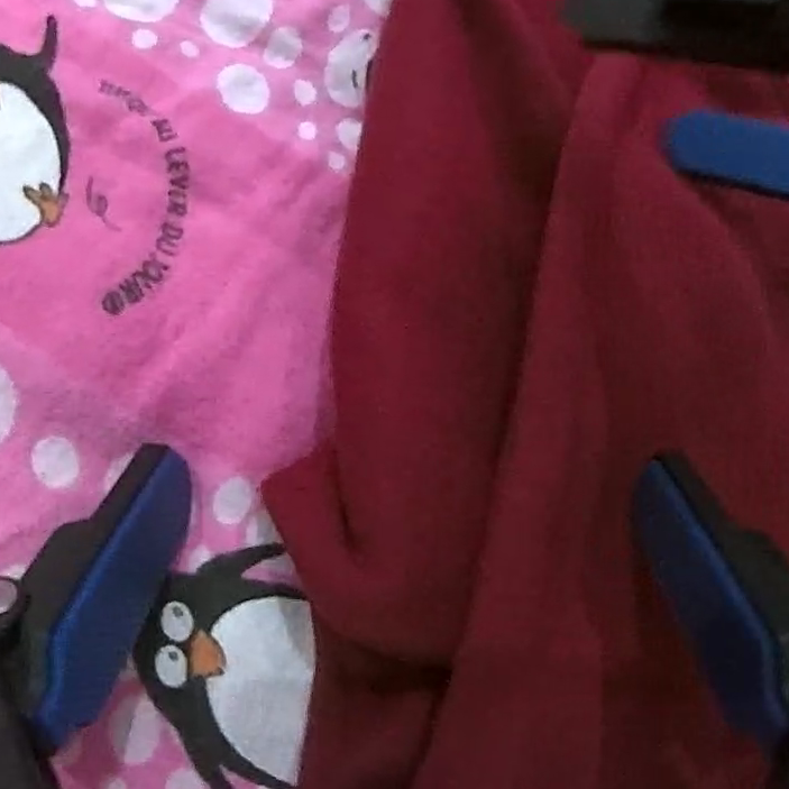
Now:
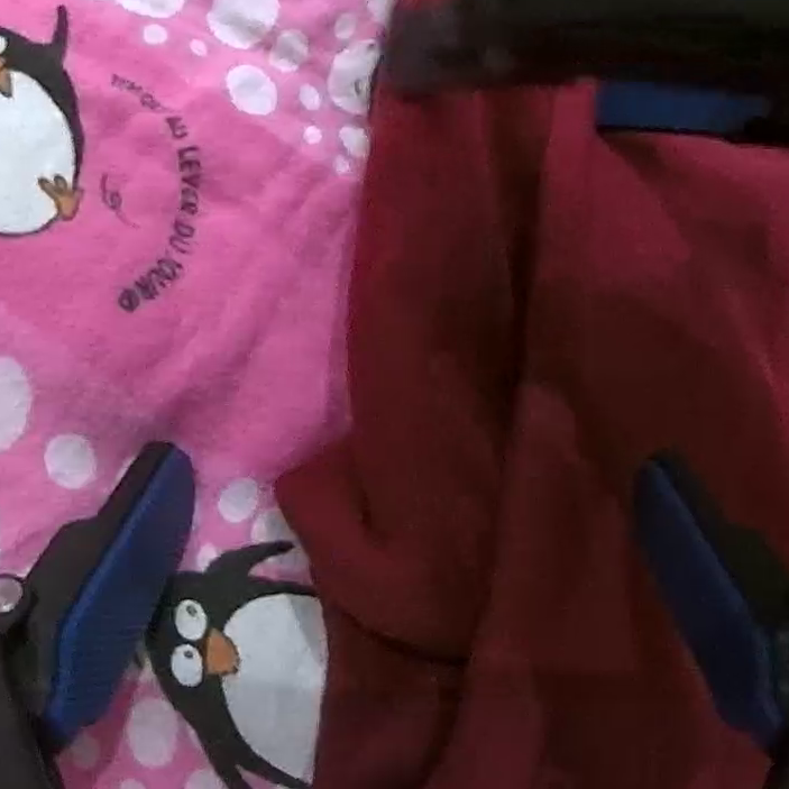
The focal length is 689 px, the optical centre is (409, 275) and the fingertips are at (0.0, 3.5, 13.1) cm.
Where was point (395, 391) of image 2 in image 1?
[384, 389]
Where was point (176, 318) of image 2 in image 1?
[162, 319]
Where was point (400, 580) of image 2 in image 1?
[381, 583]
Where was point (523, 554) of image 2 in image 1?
[518, 565]
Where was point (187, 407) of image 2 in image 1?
[176, 407]
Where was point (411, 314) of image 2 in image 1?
[403, 311]
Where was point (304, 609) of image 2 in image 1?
[294, 612]
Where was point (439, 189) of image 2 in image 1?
[437, 181]
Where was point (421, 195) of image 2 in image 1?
[418, 188]
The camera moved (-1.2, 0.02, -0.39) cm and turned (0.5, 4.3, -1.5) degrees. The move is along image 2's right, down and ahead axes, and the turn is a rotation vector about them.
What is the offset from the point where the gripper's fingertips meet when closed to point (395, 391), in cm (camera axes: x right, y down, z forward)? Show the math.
Match in image 1: (384, 389)
Lens distortion: small
Without the rotation = (384, 389) rotated by (-0.5, -4.3, 1.5) degrees = (329, 394)
Disparity in x = 329 − 395 = -66 px
Pixels from centre = 329 − 409 = -80 px
Depth = (focal length × move right − pixels from centre × move ahead) ÷ disparity = (689 × (-1.2) − (-80) × (-0.39)) ÷ (-66) = (-826.8 − 31.2) ÷ (-66) = -858 ÷ (-66) = 13.0 cm
Right of the camera = (x − centre x) × depth ÷ focal length = (395 − 409) × 13.0 ÷ 689 = -0.3 cm
Down from the camera = (y − centre y) × depth ÷ focal length = (391 − 275) × 13.0 ÷ 689 = 2.2 cm
Offset = (right, down, depth) − fingertips = (-0.3, 2.2, 13.0) − (0.0, 3.5, 13.1) = (-0.3, -1.3, -0.1) cm
Between the fingers? maybe
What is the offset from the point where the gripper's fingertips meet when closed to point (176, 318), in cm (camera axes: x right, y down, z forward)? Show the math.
Match in image 1: (162, 319)
Lens distortion: small
Without the rotation = (162, 319) rotated by (-0.5, -4.3, 1.5) degrees = (101, 319)
Disparity in x = 101 − 176 = -75 px
Pixels from centre = 101 − 409 = -308 px
Depth = (focal length × move right − pixels from centre × move ahead) ÷ disparity = (689 × (-1.2) − (-308) × (-0.39)) ÷ (-75) = (-826.8 − 120.12) ÷ (-75) = -946.92 ÷ (-75) = 12.6 cm
Right of the camera = (x − centre x) × depth ÷ focal length = (176 − 409) × 12.6 ÷ 689 = -4.3 cm
Down from the camera = (y − centre y) × depth ÷ focal length = (318 − 275) × 12.6 ÷ 689 = 0.8 cm
Offset = (right, down, depth) − fingertips = (-4.3, 0.8, 12.6) − (0.0, 3.5, 13.1) = (-4.3, -2.7, -0.5) cm
Between the fingers? no
